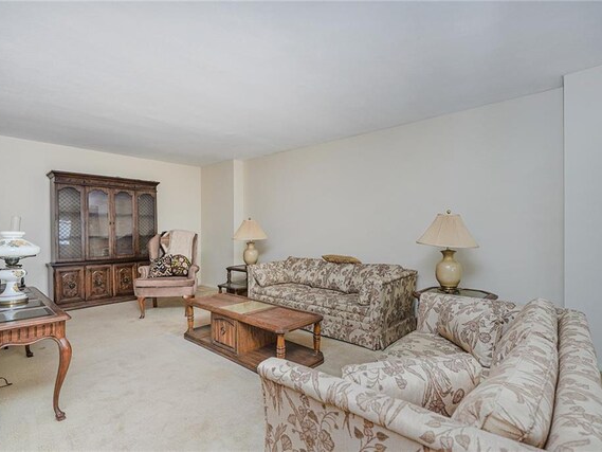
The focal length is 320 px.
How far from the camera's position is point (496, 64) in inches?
94.3

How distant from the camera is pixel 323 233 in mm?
4597

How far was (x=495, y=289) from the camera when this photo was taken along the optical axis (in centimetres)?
313

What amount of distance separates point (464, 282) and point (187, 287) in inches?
135

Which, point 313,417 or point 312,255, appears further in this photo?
point 312,255

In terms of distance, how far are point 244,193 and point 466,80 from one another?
4.01 metres

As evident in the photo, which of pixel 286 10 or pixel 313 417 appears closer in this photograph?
pixel 313 417

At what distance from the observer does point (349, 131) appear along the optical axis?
159 inches

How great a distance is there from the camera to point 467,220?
130 inches

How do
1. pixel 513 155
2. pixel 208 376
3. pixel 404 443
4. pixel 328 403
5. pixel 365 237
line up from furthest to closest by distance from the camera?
pixel 365 237
pixel 513 155
pixel 208 376
pixel 328 403
pixel 404 443

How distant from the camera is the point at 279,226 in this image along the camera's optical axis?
5.21 meters

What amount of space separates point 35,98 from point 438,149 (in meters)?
4.07

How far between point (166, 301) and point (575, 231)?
5182 millimetres

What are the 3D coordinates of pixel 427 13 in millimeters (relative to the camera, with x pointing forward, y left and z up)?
(1813, -731, 1224)

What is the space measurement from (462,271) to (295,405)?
2821 millimetres

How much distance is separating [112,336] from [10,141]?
314 centimetres

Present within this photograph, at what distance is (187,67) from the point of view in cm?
243

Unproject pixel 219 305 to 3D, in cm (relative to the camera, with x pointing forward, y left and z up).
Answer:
(311, 80, -78)

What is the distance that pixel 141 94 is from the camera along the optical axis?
2931 millimetres

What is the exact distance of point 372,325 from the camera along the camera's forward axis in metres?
3.01

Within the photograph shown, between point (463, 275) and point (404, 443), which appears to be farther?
point (463, 275)

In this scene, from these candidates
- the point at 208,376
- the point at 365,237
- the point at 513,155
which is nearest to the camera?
the point at 208,376

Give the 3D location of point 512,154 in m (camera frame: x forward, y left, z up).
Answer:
(3.03, -2.05, 0.69)
